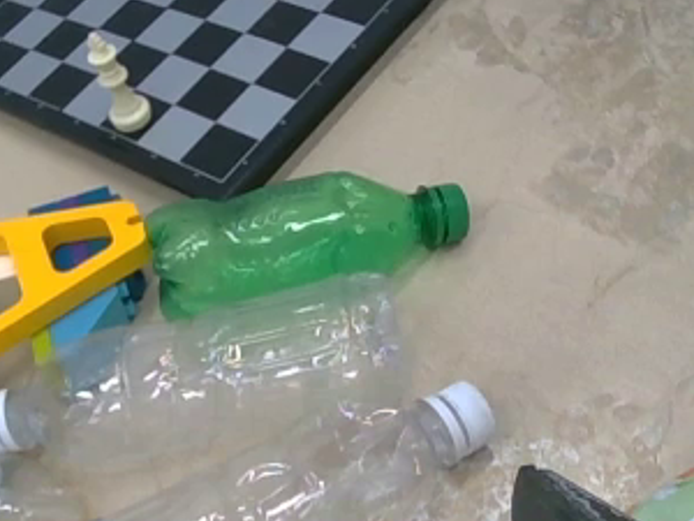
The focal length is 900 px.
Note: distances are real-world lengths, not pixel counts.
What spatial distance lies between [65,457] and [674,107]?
37.1cm

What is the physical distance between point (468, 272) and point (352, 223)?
71 mm

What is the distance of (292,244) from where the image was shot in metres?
0.434

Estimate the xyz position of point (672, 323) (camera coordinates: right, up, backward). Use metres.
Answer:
(0.152, -0.030, -0.429)

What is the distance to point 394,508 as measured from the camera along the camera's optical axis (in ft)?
1.249

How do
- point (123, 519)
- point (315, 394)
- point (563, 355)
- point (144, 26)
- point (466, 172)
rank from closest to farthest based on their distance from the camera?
point (123, 519) < point (315, 394) < point (563, 355) < point (466, 172) < point (144, 26)

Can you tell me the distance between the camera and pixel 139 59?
1.954 ft

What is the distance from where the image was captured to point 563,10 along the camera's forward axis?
578 millimetres

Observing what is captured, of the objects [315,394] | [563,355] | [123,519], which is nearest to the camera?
[123,519]

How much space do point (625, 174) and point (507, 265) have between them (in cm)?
8.4

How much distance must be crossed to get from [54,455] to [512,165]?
0.938 ft

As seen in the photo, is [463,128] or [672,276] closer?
[672,276]

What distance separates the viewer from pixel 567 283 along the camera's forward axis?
1.485 ft

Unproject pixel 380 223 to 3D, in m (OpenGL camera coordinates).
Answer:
(0.016, 0.017, -0.445)

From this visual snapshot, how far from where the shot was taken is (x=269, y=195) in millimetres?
444

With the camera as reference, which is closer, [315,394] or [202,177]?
[315,394]

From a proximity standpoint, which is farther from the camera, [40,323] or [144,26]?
[144,26]

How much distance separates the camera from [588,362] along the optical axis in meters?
0.424

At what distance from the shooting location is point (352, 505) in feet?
1.200

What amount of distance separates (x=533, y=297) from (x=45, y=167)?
0.323 meters

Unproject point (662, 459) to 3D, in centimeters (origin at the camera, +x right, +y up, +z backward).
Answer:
(13.6, -8.6, -38.9)

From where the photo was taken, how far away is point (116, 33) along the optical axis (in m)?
0.618

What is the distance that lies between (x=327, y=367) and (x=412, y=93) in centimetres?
22.8
